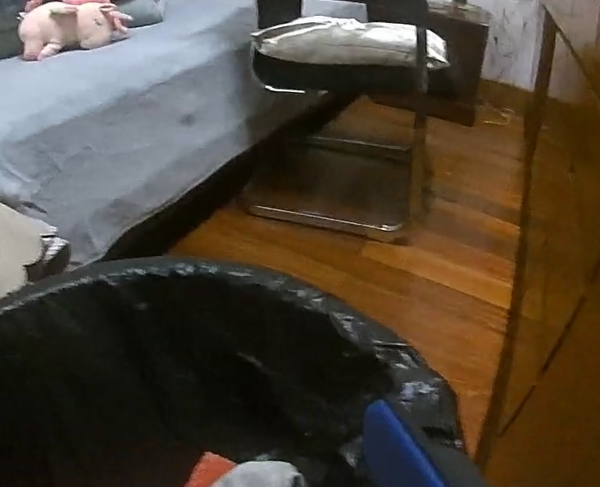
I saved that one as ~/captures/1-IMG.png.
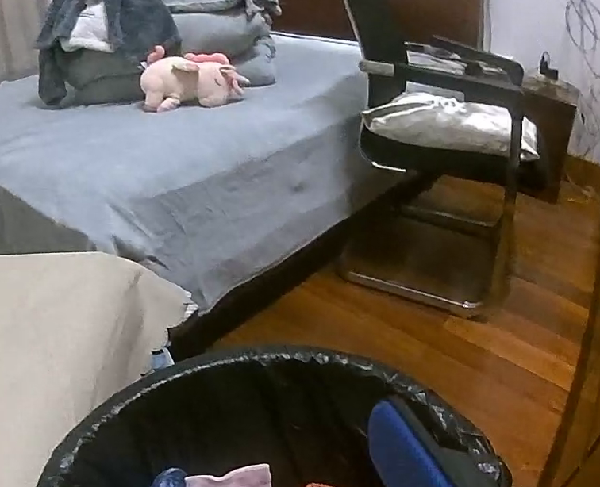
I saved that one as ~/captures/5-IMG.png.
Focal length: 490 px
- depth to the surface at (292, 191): 121.0 cm.
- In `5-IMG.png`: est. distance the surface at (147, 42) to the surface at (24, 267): 108.1 cm.
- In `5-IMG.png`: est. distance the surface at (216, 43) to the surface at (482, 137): 87.1 cm.
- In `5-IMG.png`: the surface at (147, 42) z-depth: 139.0 cm.
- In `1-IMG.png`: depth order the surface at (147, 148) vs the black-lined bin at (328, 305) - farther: The surface at (147, 148).
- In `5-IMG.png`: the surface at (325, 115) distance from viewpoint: 131.9 cm.
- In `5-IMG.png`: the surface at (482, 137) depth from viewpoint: 109.7 cm.
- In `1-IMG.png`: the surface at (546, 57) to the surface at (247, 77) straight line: 111.1 cm.
